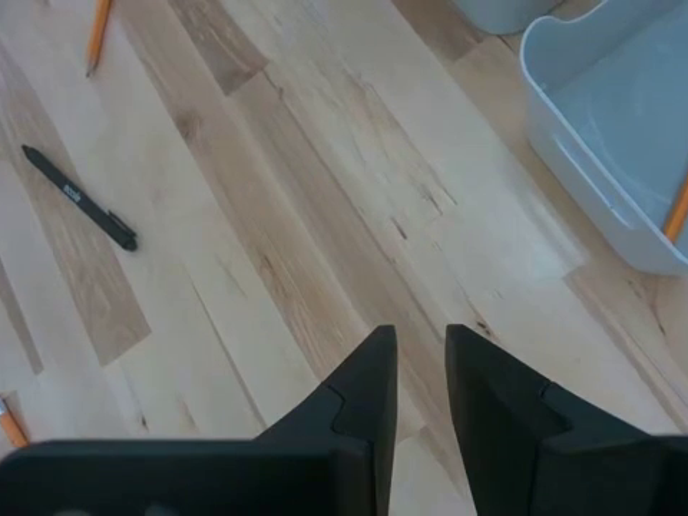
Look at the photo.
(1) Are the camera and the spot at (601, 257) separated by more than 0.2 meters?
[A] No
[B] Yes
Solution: [B] Yes
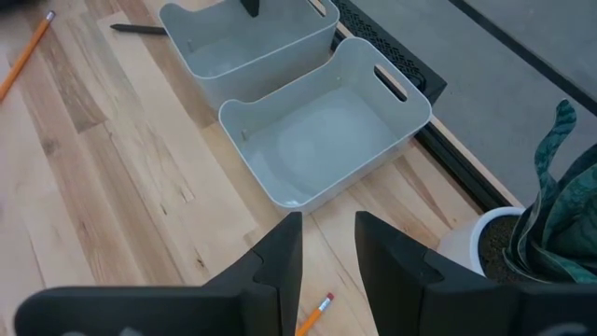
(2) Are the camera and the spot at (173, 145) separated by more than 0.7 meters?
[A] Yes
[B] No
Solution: [B] No
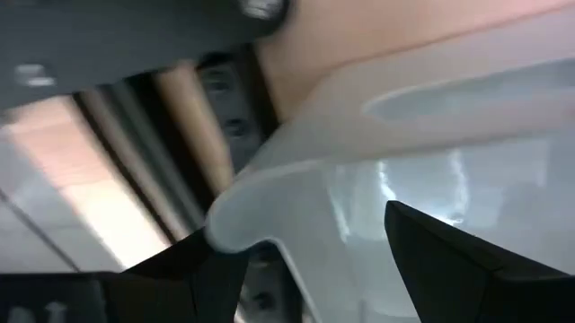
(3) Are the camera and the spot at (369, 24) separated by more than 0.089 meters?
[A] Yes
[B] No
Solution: [A] Yes
